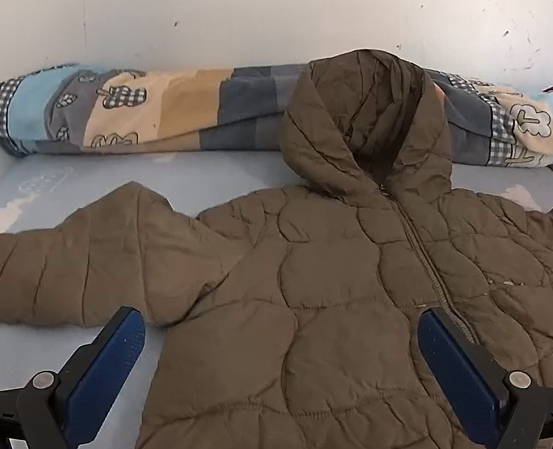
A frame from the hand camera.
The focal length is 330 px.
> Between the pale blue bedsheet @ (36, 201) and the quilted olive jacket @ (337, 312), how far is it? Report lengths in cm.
Approx. 52.3 cm
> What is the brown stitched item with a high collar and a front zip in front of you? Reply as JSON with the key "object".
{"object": "quilted jacket"}
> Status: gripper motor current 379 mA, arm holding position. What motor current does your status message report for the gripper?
379 mA
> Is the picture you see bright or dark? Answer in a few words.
Fairly bright
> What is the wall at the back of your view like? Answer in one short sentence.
It is a plain, whitish wall with a few small marks.
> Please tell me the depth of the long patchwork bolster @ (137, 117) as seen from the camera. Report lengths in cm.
Approx. 55.3 cm
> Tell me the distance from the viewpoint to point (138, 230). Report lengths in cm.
Approx. 29.5 cm
